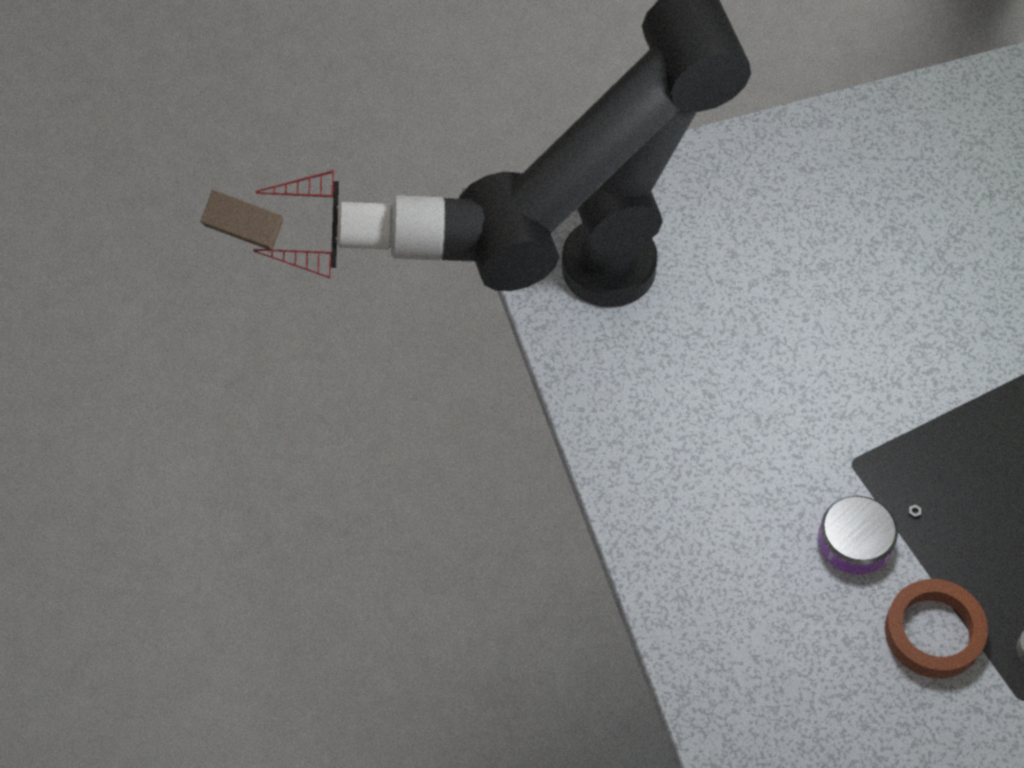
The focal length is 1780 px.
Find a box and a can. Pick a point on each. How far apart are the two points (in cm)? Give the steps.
Box: pixel (242, 220), depth ≈ 188.4 cm
Can: pixel (857, 535), depth ≈ 197.3 cm
Gap across the image ≈ 74.9 cm
Depth gap = 197.3 - 188.4 = 8.9 cm
Distance = sqrt(gap across the image^2 + depth gap^2) = sqrt(74.9^2 + 8.9^2) = 75.4 cm
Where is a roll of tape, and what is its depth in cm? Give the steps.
Location: (949, 598)
Opposite edges: (889, 608), (982, 648)
Apparent span = sqrt((982 - 889)^2 + (648 - 608)^2) = 101 px
Physical span ≈ 10.6 cm
Distance from the camera = focal length * physical span / apparent span = 1780 * 10.6 / 101 = 186.8 cm
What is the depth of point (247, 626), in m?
2.86
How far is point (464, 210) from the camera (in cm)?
191.3
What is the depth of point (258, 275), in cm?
321.1
